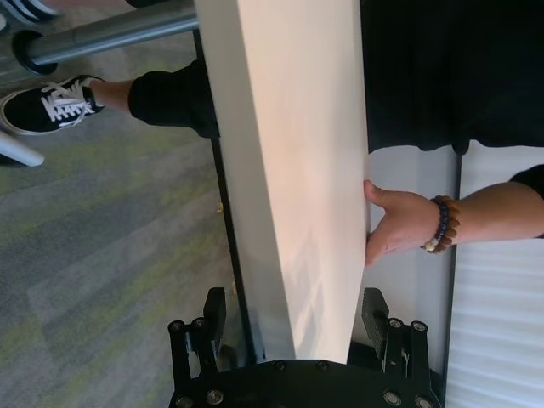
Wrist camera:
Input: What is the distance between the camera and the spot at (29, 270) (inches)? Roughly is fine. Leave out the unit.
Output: 31
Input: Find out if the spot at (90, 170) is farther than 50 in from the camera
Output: no
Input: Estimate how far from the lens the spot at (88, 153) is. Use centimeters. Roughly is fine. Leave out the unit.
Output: 94
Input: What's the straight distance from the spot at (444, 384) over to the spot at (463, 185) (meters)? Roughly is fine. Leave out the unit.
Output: 0.90
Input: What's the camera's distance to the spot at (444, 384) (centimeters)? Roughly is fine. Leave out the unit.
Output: 145
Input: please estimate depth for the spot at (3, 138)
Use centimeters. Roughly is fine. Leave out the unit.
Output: 67
